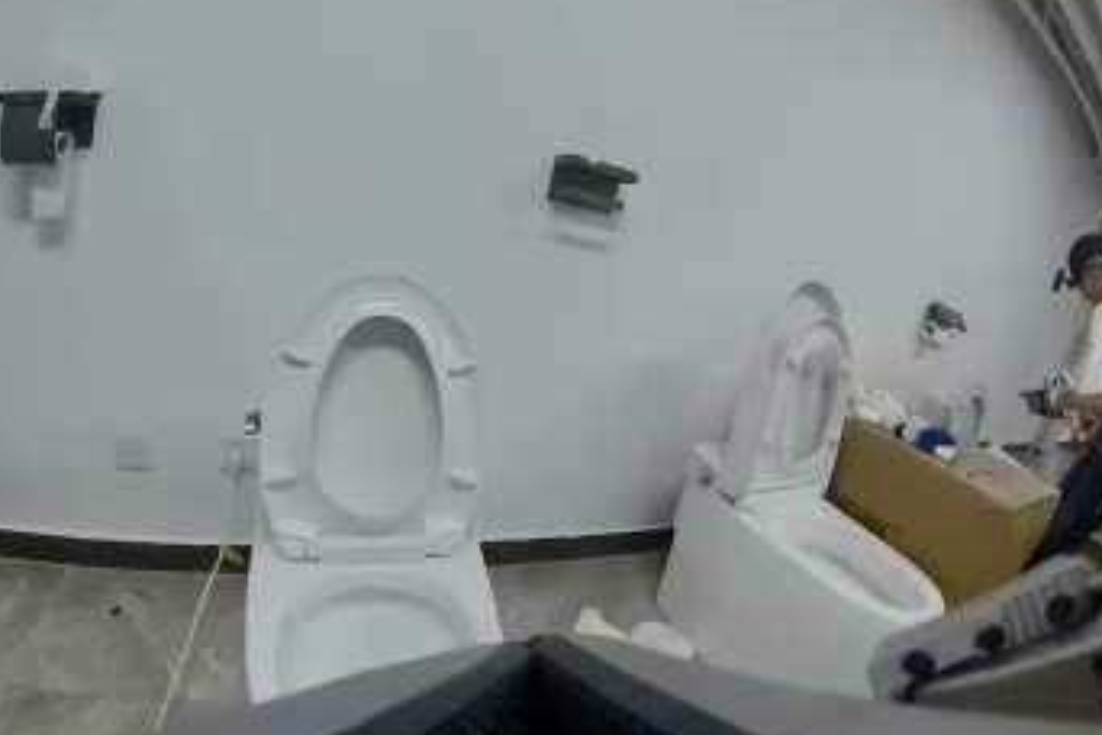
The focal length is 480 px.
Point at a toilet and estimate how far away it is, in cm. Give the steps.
Location: (365, 572)
Opposite edges: (263, 494), (477, 474)
Span in the image = sqrt((477 - 263)^2 + (494 - 474)^2) = 215 px
True span ≈ 34.1 cm
Distance = focal length * true span / span in the image = 480 * 34.1 / 215 = 76.1 cm
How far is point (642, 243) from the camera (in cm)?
112.6
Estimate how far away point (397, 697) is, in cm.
7.8
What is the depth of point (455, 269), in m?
1.016
